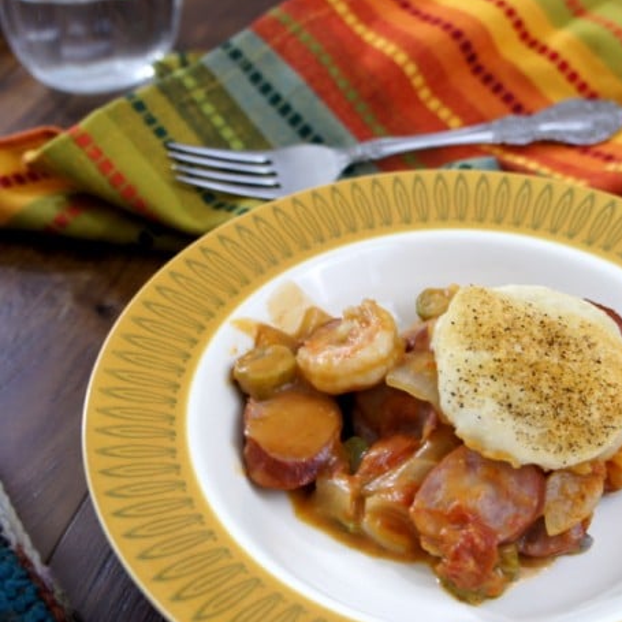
The real-world distance between the shrimp at x=352, y=350 and the fork handle at x=511, y=129 is approximately 188 mm.
Of the shrimp at x=352, y=350 and the silver fork, the one farther from the camera is the silver fork.
The estimated width of the shrimp at x=352, y=350 is 35 mm.
From the lens, the fork handle is about 640 mm away.
